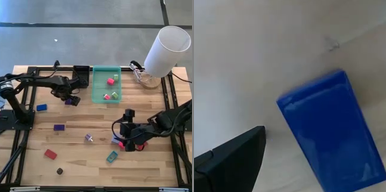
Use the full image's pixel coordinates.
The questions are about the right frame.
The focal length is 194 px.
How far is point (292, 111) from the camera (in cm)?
8.8
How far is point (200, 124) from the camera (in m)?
0.11
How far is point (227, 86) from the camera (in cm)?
10.2
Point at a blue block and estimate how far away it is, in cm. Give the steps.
Location: (332, 142)
Edge pixels: (309, 83), (356, 190)
Apparent size = √((356 − 309)² + (190 − 83)²) = 117 px
Real size ≈ 5.9 cm
Distance = focal length × real size ÷ apparent size = 194 × 5.9 ÷ 117 = 9.8 cm
